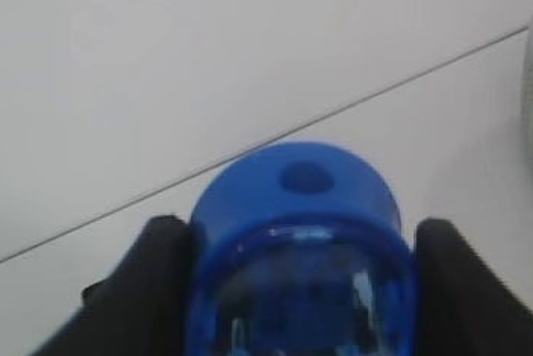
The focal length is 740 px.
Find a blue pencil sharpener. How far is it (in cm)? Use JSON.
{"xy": [305, 277], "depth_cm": 10.0}
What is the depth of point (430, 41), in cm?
38.0
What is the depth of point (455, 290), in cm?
9.3
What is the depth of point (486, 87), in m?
0.363
